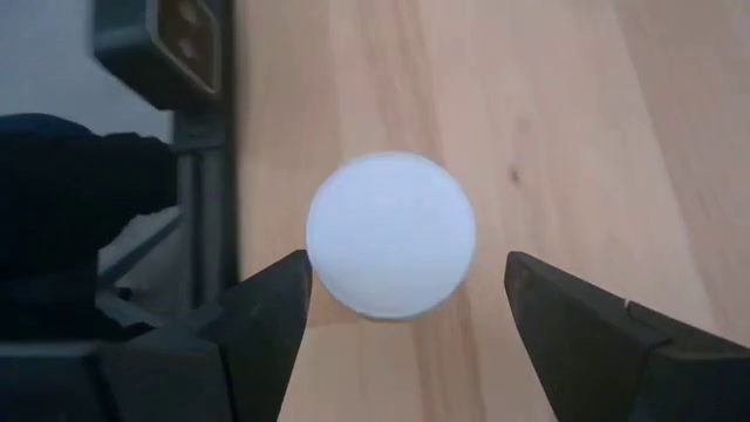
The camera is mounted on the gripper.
measured depth of the white cap located at [391, 227]: 10.3 cm
the white cap located at [391, 227] breadth: 4.5 cm
